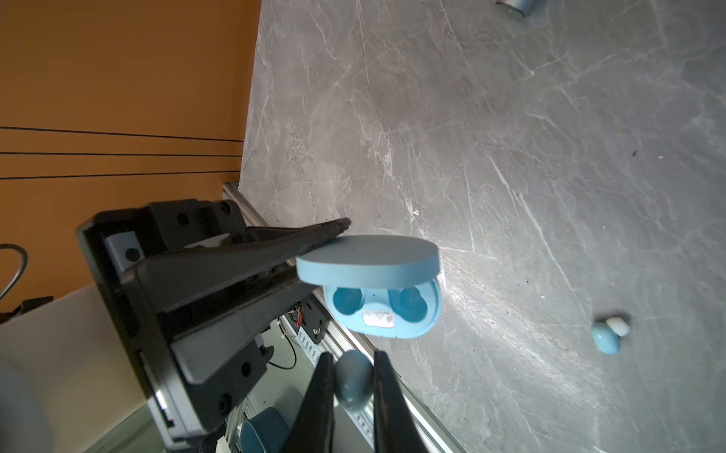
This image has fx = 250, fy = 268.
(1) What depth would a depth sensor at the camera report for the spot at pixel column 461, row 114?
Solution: 24.5 cm
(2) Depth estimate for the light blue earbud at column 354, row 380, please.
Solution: 8.6 cm
